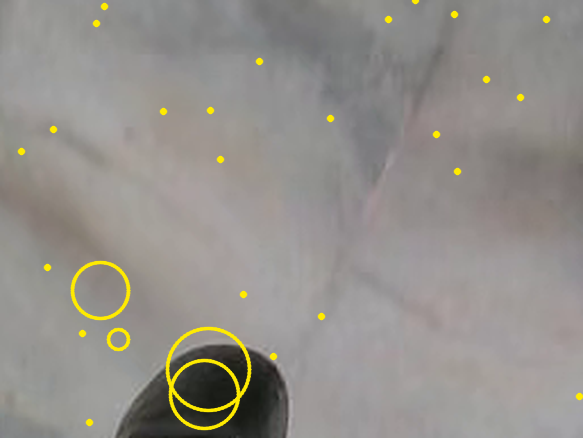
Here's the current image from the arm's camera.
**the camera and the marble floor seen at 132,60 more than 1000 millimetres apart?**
no

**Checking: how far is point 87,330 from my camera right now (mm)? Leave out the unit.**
675

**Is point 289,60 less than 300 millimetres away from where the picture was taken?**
no

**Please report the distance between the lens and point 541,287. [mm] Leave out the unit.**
596

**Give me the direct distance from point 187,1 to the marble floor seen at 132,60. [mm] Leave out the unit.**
54

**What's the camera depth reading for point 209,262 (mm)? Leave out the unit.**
648

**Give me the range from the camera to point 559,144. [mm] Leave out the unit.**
582

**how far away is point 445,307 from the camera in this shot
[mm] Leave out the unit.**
613

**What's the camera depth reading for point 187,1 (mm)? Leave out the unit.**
630

